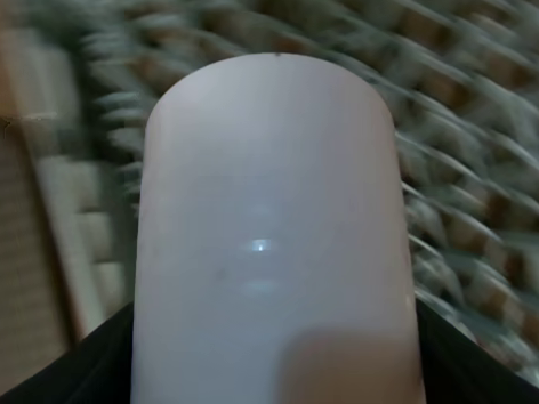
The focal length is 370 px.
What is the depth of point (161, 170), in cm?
8.1
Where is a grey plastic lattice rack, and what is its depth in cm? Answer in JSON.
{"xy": [509, 164], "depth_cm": 32.1}
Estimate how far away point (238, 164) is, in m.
0.07
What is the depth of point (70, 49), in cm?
31.0
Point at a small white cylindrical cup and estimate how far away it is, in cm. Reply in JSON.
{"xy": [271, 221], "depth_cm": 6.9}
